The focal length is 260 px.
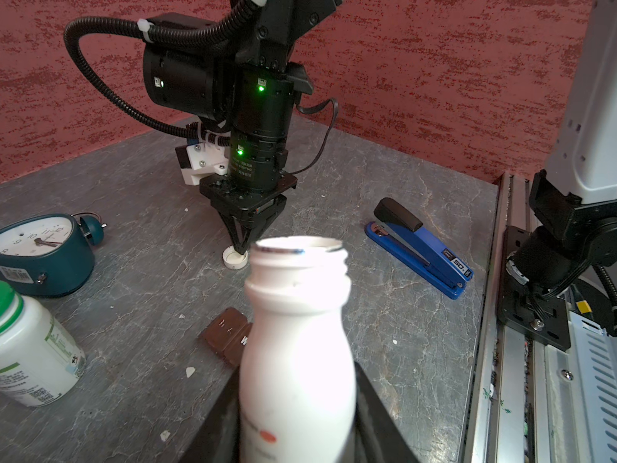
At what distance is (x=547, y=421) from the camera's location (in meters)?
0.256

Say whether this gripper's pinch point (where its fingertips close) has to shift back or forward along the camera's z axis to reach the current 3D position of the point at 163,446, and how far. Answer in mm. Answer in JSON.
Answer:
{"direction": "forward", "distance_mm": 114}

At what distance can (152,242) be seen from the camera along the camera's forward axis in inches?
13.99

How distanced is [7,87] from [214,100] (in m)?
0.445

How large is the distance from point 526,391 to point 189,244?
0.422 metres

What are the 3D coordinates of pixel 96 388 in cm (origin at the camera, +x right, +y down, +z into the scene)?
(-19.4, 13.4, 22.9)

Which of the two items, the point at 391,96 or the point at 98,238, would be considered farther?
the point at 391,96

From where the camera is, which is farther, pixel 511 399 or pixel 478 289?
pixel 478 289

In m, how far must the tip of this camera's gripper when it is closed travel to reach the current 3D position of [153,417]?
0.207

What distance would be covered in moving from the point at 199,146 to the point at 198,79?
0.107 metres

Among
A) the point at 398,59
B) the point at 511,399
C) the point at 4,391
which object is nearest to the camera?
the point at 4,391

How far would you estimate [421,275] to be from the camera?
367 mm

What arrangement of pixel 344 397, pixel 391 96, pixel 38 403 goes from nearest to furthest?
pixel 344 397 → pixel 38 403 → pixel 391 96

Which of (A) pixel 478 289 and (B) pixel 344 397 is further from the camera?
(A) pixel 478 289

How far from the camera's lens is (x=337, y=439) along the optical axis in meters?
0.066

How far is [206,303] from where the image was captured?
30.1cm

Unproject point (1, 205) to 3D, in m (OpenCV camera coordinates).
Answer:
(-0.467, -0.038, 0.372)

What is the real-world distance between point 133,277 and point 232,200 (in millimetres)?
172

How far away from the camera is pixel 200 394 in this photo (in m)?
0.237

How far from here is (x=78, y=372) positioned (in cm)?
22.9

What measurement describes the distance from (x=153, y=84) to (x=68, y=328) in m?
0.249

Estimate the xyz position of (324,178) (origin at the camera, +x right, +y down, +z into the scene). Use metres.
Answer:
(0.031, -0.097, 0.518)

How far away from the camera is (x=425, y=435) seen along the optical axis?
0.237 metres

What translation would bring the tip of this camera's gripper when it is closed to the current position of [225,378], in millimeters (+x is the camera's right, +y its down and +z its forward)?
(-75, 82, 154)

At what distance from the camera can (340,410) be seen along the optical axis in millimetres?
67

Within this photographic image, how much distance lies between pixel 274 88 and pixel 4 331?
25.4cm

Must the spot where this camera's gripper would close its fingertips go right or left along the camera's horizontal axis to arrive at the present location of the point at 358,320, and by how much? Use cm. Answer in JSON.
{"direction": "right", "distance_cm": 6.2}
